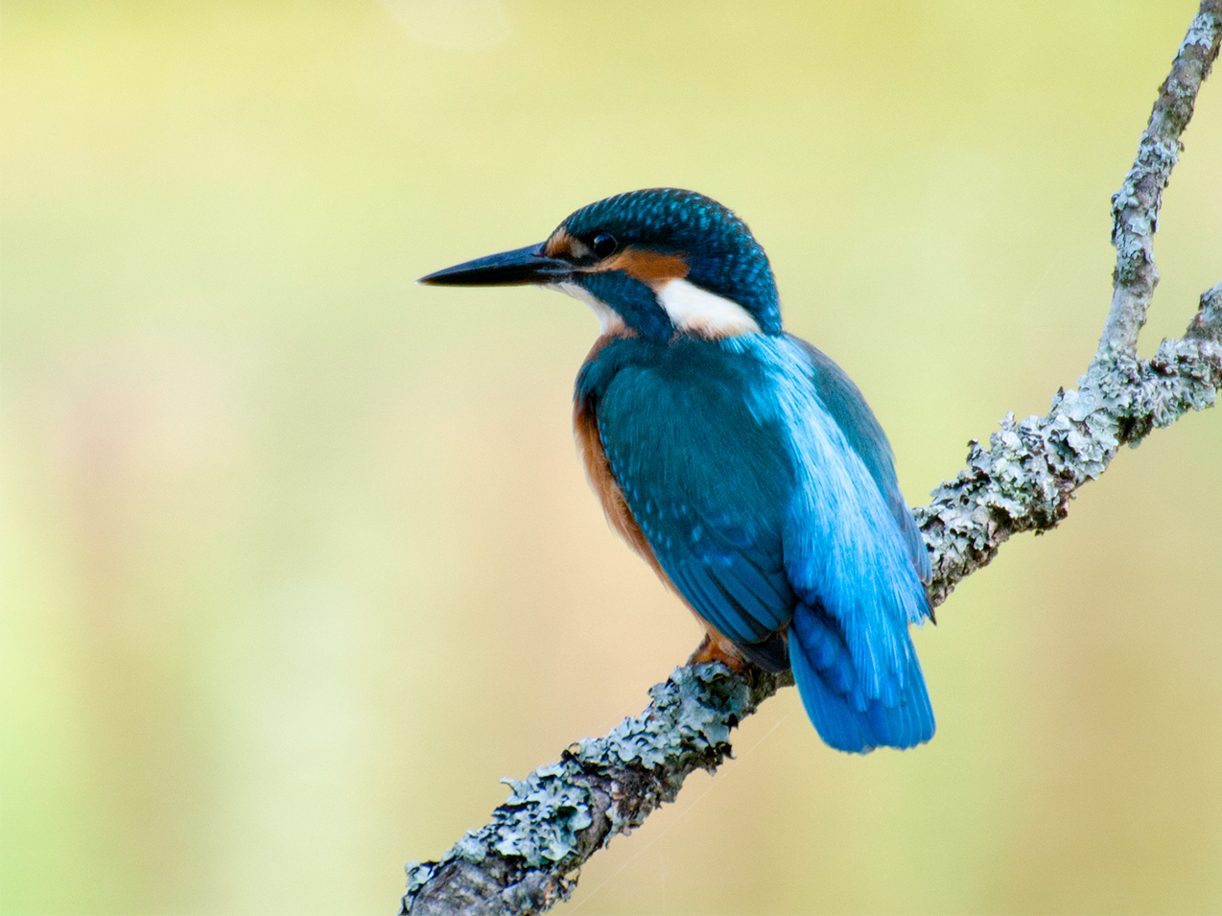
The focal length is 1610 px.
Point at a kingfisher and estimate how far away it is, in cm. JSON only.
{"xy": [739, 456], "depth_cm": 34.2}
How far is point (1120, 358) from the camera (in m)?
0.379
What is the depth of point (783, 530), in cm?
33.4
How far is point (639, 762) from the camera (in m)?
0.316
